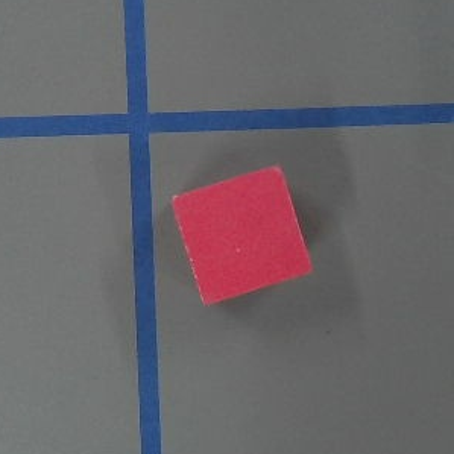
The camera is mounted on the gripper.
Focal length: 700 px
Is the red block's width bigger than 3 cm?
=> yes
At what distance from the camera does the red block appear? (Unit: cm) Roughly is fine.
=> 30 cm
